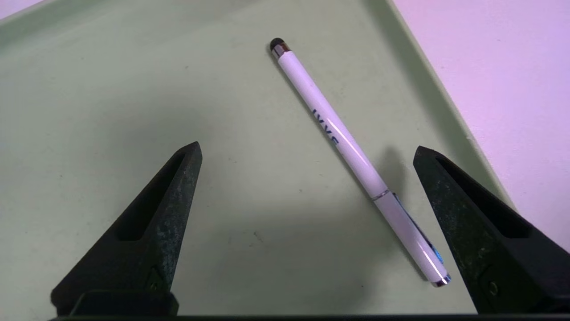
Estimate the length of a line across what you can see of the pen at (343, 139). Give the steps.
Physical span ≈ 13.8 cm
Endpoints: (273, 39), (445, 284)
Span in pixels = √((445 − 273)² + (284 − 39)²) = 299 px
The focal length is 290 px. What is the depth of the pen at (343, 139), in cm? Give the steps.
Depth = focal length × physical span / span in pixels = 290 × 13.8 / 299 = 13.4 cm
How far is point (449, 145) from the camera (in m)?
0.14
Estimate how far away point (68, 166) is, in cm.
14.3
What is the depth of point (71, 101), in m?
0.15
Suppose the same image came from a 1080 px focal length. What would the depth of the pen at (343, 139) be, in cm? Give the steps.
Depth = focal length × physical span / span in pixels = 1080 × 13.8 / 299 = 49.8 cm
